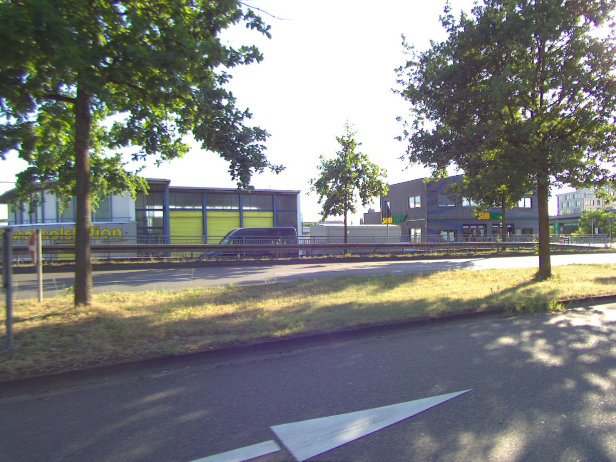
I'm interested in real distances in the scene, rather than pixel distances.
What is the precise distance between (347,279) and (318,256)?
27.7 feet

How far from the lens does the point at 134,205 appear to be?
2976 cm

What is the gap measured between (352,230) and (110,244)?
14.9 m

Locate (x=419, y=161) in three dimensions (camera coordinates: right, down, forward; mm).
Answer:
(3415, -2040, 11656)

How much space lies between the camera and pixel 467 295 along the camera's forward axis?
771cm

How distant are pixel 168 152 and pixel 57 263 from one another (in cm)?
868

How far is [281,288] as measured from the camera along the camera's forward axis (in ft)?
29.6

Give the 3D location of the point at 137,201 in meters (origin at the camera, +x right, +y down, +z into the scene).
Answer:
(-13.32, -2.21, 29.72)

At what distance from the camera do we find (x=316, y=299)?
7.71 m

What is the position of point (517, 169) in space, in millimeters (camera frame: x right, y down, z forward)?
(5240, -1476, 9454)

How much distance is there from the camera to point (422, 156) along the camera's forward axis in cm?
1008

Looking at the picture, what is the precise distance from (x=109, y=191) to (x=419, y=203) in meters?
29.0

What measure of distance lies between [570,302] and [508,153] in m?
3.96

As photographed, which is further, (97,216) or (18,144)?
(97,216)

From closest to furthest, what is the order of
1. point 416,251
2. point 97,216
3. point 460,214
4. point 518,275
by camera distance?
point 518,275 → point 416,251 → point 97,216 → point 460,214

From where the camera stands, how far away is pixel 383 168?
68.4 ft

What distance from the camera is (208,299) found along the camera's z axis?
733 cm

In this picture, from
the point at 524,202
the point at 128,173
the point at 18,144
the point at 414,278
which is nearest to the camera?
the point at 18,144

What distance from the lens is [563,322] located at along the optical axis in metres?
6.27

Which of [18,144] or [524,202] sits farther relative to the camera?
[524,202]

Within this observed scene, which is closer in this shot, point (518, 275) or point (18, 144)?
point (18, 144)

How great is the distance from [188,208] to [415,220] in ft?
70.8

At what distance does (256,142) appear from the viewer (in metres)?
6.46
